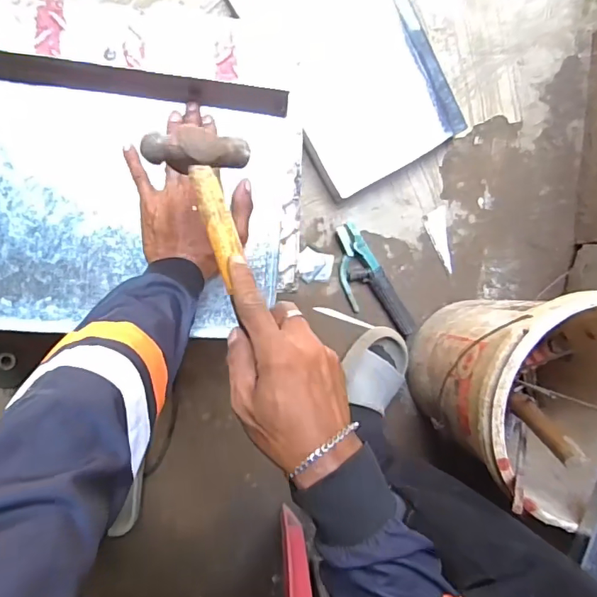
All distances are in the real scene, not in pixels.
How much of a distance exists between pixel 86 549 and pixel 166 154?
10.97 inches

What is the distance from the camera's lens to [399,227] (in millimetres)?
906

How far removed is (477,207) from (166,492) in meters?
0.79

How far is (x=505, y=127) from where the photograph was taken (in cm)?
92.9

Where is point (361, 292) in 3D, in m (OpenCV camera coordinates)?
(0.113, -0.008, 0.886)

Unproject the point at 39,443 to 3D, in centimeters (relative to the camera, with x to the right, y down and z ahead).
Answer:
(-13.6, 7.6, 25.0)

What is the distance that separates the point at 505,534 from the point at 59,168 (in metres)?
0.62

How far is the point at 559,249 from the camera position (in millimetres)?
939

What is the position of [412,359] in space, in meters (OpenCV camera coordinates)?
(0.206, 0.112, 0.884)

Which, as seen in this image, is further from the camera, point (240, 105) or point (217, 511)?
point (217, 511)

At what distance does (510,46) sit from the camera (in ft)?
2.98

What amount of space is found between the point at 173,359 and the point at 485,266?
70.7 cm

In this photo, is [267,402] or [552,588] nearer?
[267,402]

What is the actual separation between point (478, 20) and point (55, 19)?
72.3cm

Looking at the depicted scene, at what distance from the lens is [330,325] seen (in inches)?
34.49

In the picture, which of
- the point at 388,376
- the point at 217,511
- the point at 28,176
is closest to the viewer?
the point at 28,176

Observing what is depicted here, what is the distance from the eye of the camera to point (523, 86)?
0.92 meters

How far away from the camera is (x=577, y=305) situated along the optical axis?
0.58 m

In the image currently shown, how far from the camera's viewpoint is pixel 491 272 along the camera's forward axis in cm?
93.7

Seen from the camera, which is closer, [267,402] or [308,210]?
[267,402]

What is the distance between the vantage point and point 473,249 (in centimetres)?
92.9

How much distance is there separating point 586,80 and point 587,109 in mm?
55

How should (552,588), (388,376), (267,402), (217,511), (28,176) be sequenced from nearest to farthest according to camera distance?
(267,402) → (552,588) → (28,176) → (388,376) → (217,511)
